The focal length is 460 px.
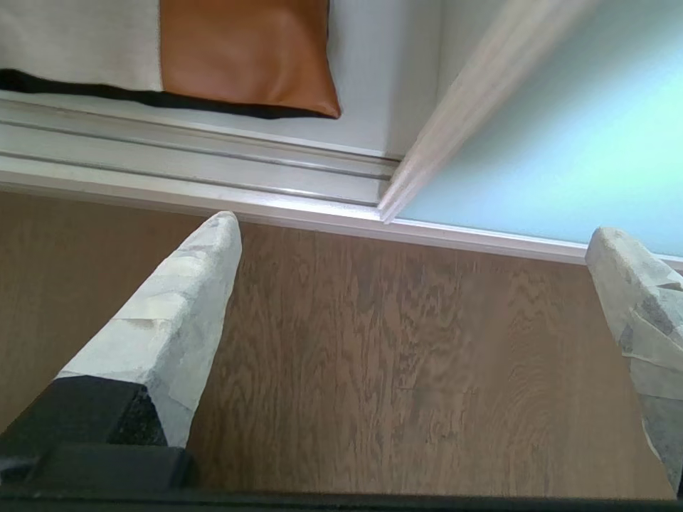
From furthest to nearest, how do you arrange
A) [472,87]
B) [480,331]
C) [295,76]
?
1. [480,331]
2. [295,76]
3. [472,87]

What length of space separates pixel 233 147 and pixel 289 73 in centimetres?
13.5

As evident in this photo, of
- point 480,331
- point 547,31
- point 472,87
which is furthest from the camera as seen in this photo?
point 480,331

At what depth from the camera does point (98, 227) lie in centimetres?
64.6

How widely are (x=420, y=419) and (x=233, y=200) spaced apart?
403 mm

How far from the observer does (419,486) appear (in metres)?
0.615

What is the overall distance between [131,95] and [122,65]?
4.1 centimetres

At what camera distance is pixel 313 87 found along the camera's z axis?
53.6 centimetres

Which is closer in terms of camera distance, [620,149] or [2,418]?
[620,149]

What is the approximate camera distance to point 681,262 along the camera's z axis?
2.153 ft

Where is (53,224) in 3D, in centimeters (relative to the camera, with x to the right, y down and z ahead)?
(-38.5, -4.2, 64.0)

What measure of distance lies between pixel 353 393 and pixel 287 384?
0.095 m

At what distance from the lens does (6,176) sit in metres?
0.594

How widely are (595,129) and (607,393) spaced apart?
57.2 centimetres

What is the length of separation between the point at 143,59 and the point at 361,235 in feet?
1.143

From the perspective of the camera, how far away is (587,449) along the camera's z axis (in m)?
0.681

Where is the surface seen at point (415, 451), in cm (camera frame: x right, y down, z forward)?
(10.6, 28.0, 64.8)

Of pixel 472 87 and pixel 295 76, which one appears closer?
pixel 472 87

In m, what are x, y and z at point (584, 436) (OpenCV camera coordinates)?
(0.378, 0.282, 0.684)

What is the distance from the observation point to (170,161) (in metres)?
0.607

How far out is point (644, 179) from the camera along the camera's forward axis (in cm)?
37.1

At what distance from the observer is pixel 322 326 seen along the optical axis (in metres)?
0.660

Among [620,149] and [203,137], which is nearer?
[620,149]
